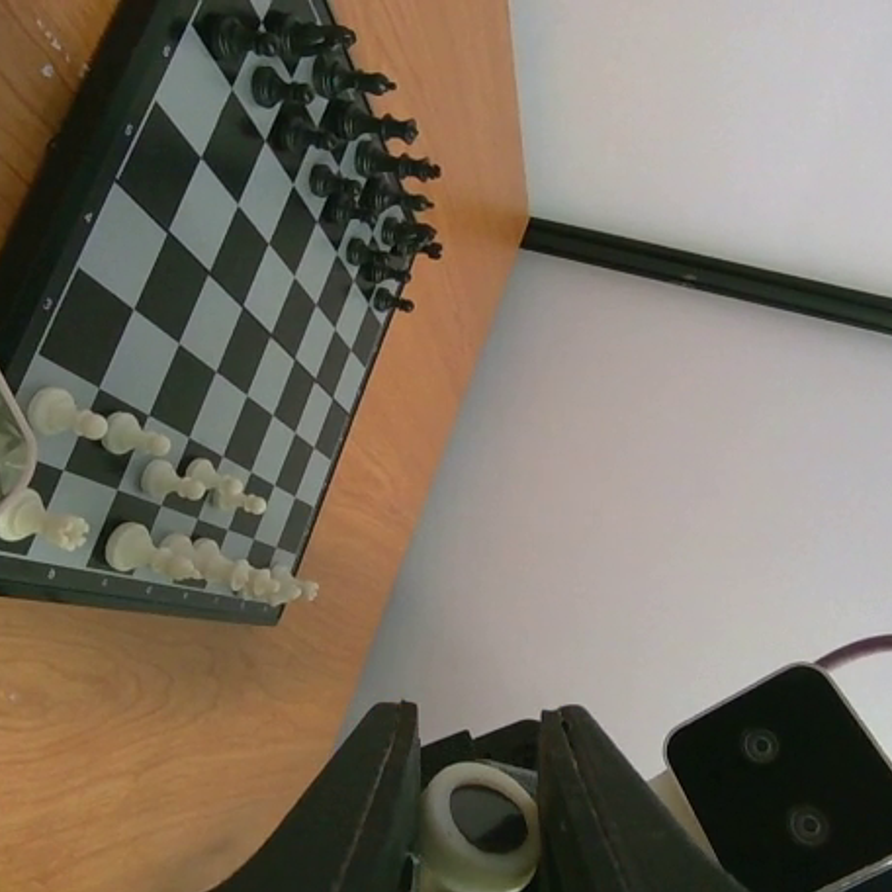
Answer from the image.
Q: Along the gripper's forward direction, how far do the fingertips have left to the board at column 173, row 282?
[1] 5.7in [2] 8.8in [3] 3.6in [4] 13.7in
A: [2]
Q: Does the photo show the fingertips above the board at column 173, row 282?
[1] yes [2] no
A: [2]
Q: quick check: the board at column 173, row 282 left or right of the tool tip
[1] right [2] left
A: [2]
